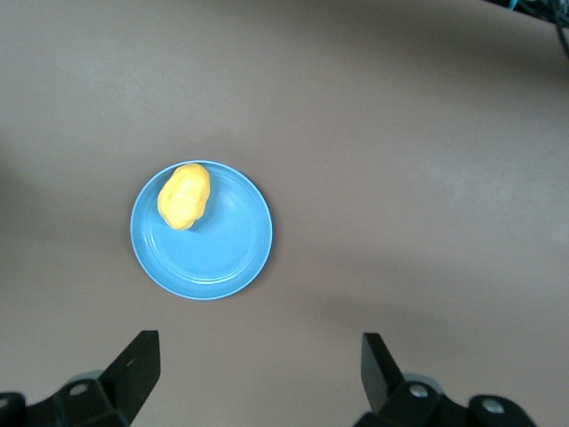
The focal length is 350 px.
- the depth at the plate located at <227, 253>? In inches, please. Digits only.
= 19.5
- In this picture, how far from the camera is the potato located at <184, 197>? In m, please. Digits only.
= 0.440
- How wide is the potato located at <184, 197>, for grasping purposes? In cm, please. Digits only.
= 6.2
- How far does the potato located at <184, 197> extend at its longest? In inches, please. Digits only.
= 3.4
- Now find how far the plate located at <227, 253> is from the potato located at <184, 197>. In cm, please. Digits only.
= 10.6
